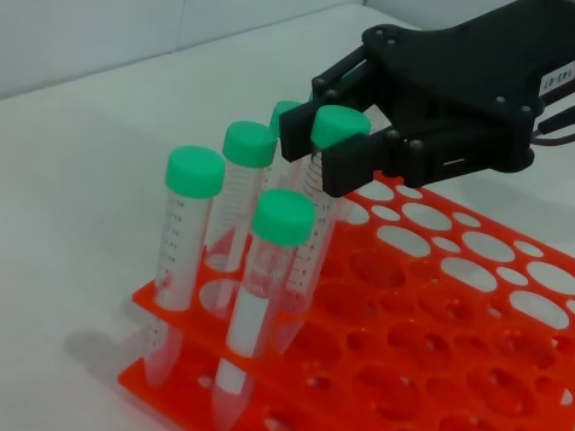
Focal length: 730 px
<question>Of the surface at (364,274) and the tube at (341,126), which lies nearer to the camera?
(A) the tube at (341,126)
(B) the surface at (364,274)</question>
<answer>(A)</answer>
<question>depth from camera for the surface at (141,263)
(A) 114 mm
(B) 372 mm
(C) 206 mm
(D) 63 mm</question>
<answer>(B)</answer>
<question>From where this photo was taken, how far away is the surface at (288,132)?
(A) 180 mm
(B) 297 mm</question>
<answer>(B)</answer>
